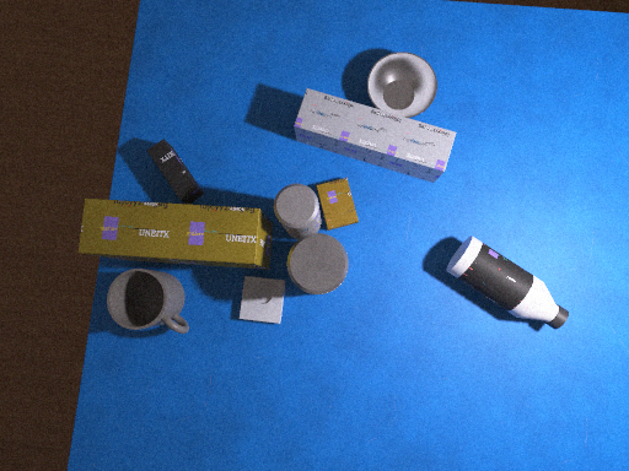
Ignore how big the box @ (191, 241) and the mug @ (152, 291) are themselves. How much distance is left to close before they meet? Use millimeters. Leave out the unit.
13
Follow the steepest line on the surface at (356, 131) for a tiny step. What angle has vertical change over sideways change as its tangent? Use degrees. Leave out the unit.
0
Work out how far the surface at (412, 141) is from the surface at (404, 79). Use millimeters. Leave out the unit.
130
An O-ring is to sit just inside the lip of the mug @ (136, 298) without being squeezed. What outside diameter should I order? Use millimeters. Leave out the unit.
71
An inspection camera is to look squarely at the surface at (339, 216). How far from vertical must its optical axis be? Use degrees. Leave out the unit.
0
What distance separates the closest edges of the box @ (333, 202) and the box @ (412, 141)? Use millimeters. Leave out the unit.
33
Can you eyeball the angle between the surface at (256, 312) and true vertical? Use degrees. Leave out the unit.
90
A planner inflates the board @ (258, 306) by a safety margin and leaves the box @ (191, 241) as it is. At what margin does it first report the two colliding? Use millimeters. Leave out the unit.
11
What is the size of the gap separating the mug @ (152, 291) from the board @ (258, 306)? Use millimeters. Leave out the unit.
68
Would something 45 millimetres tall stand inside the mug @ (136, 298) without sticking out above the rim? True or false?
True
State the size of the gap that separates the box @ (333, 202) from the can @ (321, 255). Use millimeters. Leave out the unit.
18
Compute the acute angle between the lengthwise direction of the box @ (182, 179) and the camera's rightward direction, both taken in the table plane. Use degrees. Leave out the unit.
55
